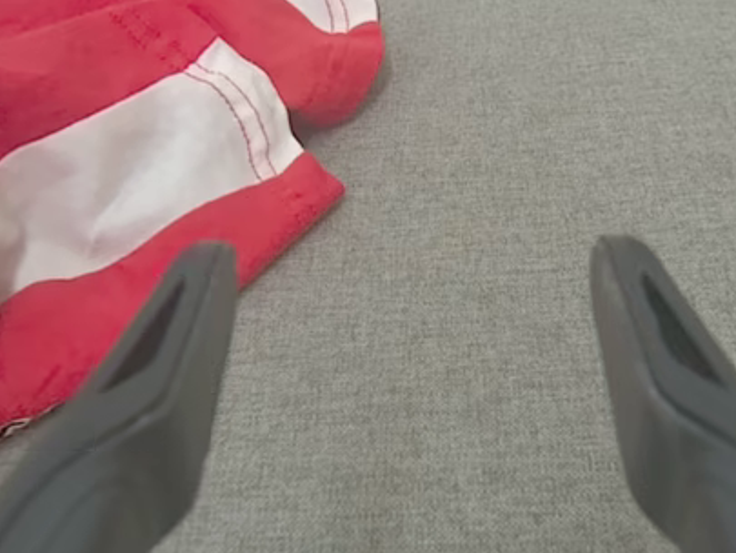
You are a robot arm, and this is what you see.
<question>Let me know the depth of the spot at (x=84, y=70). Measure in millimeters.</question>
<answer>236 mm</answer>
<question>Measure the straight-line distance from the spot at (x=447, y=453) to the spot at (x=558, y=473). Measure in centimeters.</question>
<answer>2.3 cm</answer>
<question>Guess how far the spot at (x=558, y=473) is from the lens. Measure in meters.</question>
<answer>0.178 m</answer>
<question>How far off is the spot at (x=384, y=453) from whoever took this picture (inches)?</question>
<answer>7.5 in</answer>
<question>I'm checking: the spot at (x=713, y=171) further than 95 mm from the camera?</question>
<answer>yes</answer>
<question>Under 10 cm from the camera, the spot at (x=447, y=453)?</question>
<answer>no</answer>
